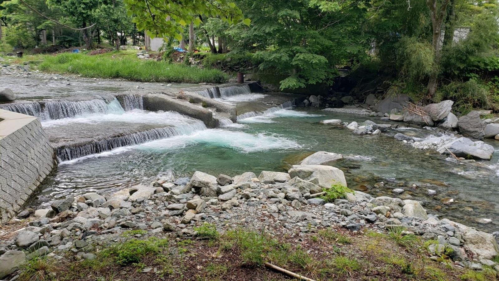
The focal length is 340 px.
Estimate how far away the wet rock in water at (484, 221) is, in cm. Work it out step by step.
Opposite edges: (477, 220), (492, 221)
Real size ≈ 25.7 cm
Size in pixels = √((492 - 477)² + (221 - 220)²) = 15 px
Depth = focal length · real size / size in pixels = 340 · 25.7 / 15 = 582.5 cm
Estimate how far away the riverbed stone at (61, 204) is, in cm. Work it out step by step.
Opposite edges: (51, 208), (74, 199)
Real size ≈ 35.5 cm
Size in pixels = √((74 - 51)² + (208 - 199)²) = 25 px
Depth = focal length · real size / size in pixels = 340 · 35.5 / 25 = 482.8 cm
